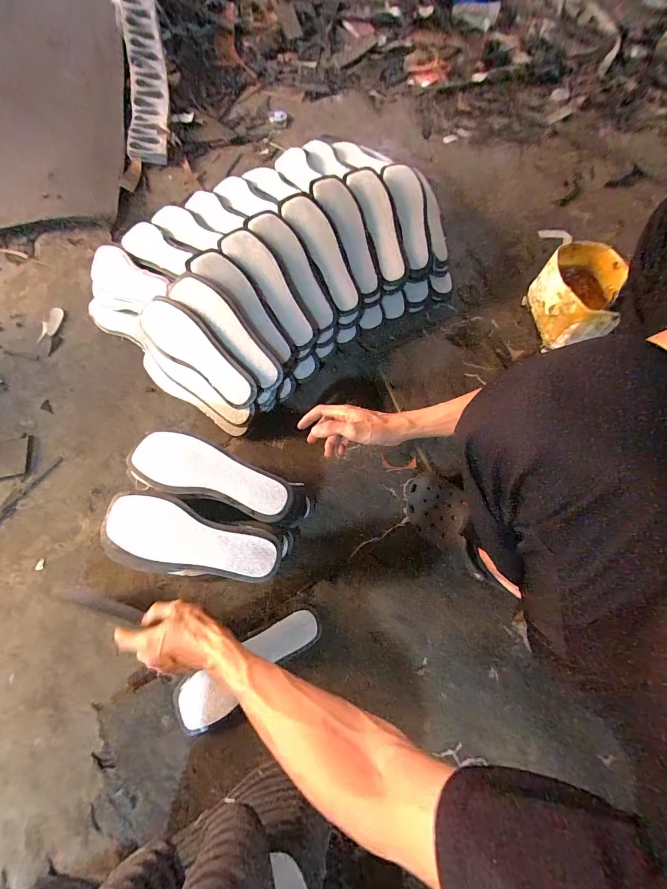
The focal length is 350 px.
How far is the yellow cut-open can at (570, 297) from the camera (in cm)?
76.1
